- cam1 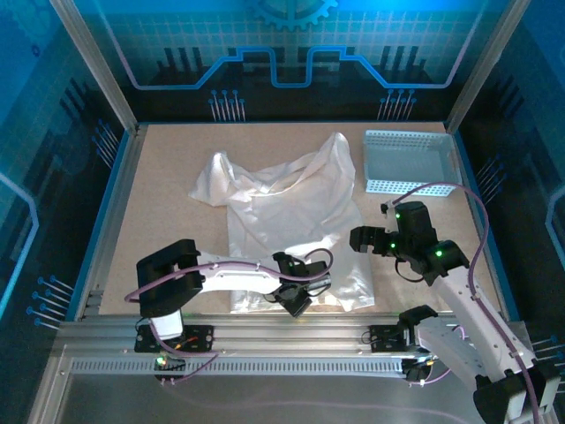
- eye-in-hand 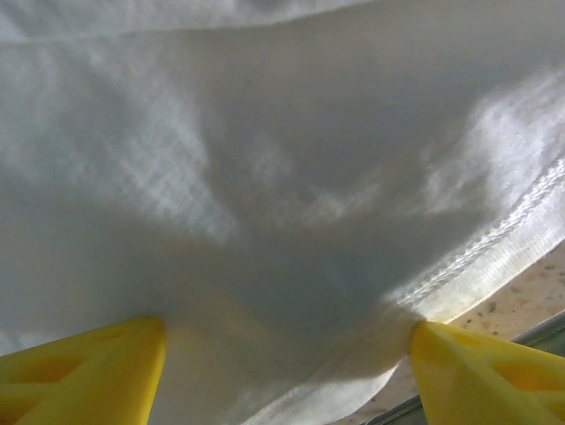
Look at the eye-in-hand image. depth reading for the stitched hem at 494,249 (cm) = 8
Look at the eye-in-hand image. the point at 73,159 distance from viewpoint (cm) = 8
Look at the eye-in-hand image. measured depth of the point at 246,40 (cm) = 7
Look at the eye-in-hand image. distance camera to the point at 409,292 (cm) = 8
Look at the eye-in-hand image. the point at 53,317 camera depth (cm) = 10
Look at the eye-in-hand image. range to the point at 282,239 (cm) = 8
